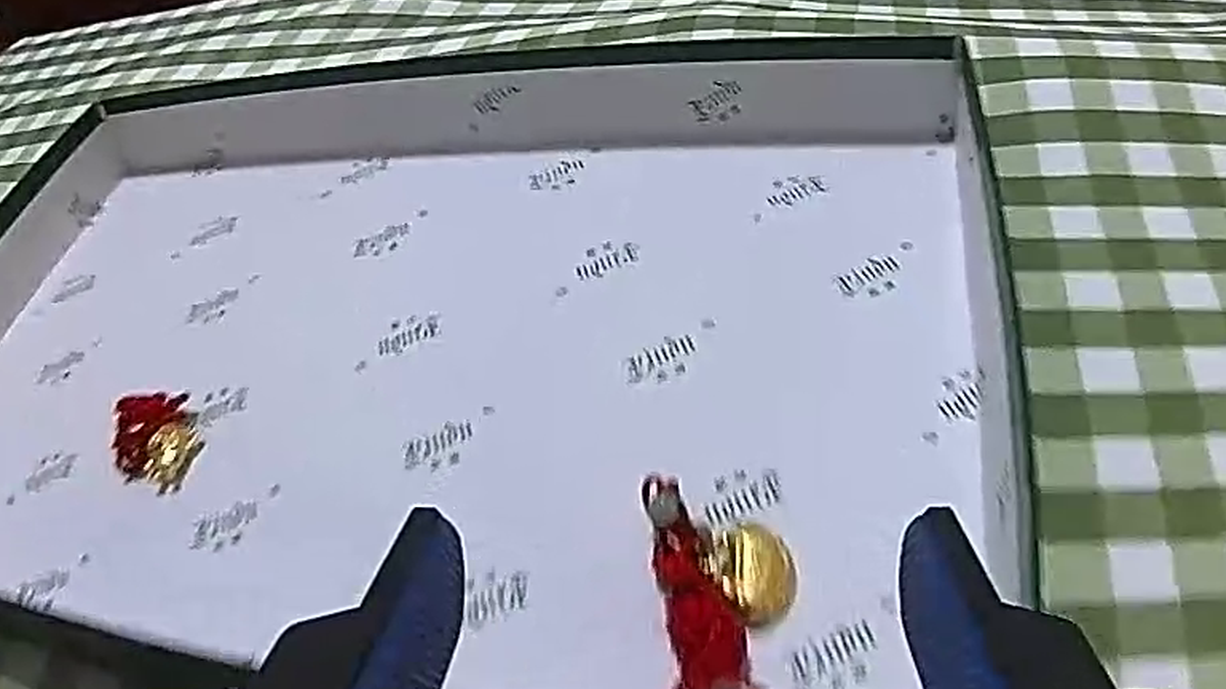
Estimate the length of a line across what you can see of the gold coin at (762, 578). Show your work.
True size: about 2.0 cm
Endpoints: (724, 530), (787, 609)
Size in the image = sqrt((787 - 724)^2 + (609 - 530)^2) = 101 px
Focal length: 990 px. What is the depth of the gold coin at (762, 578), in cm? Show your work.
Depth = focal length * true size / size in the image = 990 * 2.0 / 101 = 19.6 cm
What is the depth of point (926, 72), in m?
0.285
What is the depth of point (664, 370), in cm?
24.2
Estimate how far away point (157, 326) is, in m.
0.283
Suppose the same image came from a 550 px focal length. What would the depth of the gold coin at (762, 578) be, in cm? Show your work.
Depth = focal length * true size / size in the image = 550 * 2.0 / 101 = 10.9 cm
